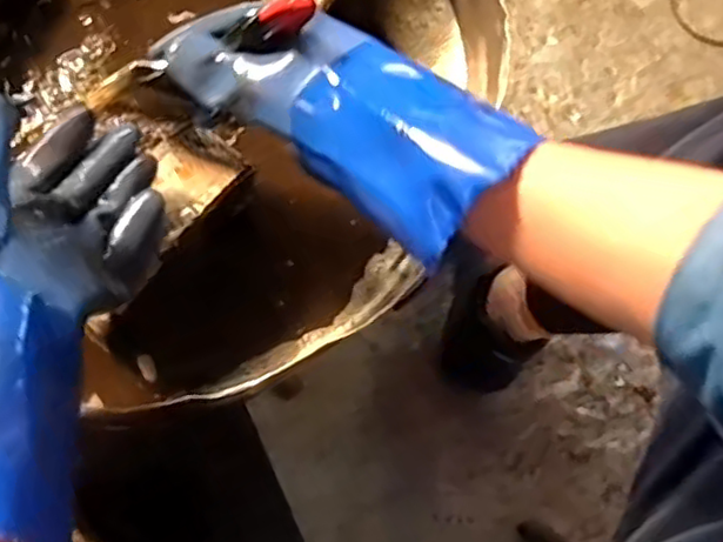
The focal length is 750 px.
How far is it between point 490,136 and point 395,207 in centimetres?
5.5

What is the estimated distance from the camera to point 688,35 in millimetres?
989

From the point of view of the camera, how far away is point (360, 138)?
0.39 meters

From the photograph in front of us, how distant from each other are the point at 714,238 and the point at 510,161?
0.08m

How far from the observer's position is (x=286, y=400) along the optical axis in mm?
805

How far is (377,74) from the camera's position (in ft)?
1.29

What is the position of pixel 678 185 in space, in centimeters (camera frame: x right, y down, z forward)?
(13.0, -3.8, 35.4)

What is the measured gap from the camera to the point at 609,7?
3.199ft

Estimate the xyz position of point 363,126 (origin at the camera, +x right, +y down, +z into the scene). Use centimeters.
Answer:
(-0.1, -7.4, 38.5)

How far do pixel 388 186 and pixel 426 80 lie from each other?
0.198 ft

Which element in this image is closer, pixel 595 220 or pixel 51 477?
pixel 51 477

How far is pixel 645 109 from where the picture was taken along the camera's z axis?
0.95 meters

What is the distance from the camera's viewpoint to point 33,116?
0.52 meters

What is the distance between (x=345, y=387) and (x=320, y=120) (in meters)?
0.48

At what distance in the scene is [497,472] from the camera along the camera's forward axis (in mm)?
867

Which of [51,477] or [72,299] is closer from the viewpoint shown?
[51,477]

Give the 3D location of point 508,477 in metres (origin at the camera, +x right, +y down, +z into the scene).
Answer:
(0.148, 0.220, 0.869)

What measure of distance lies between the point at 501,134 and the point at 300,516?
540 millimetres

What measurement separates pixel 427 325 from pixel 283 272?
0.33 m

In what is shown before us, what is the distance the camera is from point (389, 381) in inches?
33.41
